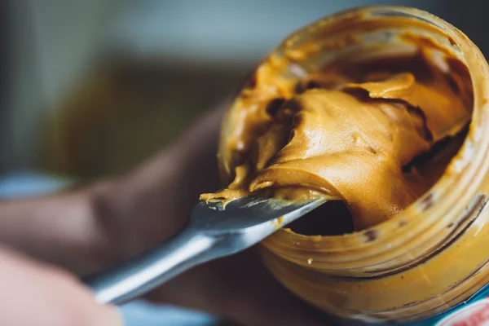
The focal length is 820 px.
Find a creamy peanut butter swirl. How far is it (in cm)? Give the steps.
Location: (341, 134)
Opposite edges: (221, 153), (468, 112)
Size in the image = √((468 - 221)² + (153 - 112)²) = 250 px
True size ≈ 6.6 cm
Distance = focal length · true size / size in the image = 820 · 6.6 / 250 = 21.6 cm
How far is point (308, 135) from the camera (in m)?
0.21
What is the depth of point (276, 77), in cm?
24.2
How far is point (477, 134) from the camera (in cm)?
19.3
